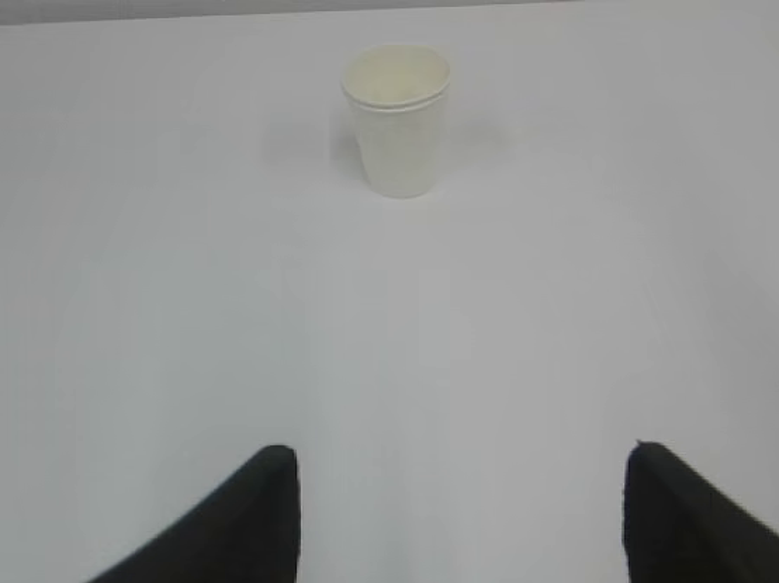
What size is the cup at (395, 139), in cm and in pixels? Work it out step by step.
Real size ≈ 10.4 cm
Opposite edges: (395, 45), (395, 197)
Size in the image = 197 − 45 = 152 px
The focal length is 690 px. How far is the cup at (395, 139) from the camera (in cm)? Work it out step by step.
Distance from the camera = focal length × real size ÷ size in the image = 690 × 10.4 ÷ 152 = 47.2 cm
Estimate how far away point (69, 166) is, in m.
0.525
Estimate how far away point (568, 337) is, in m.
0.435
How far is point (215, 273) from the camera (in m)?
0.461
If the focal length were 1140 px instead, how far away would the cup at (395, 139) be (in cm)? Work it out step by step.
Distance from the camera = focal length × real size ÷ size in the image = 1140 × 10.4 ÷ 152 = 78.0 cm
